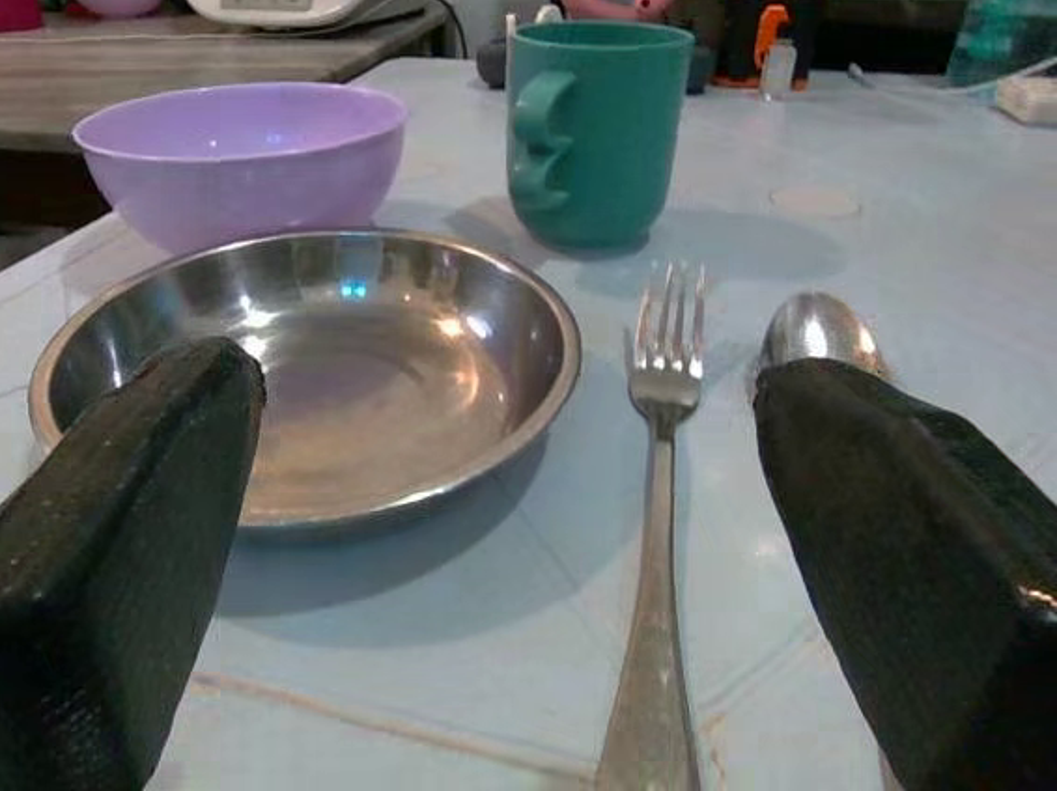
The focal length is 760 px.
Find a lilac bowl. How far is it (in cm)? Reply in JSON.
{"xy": [204, 166], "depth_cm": 26.9}
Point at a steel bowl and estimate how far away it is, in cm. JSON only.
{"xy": [415, 353], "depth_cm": 26.5}
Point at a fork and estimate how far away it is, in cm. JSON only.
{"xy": [648, 752], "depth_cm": 14.4}
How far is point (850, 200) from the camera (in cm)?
41.2
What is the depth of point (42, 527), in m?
0.059
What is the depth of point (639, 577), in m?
0.183
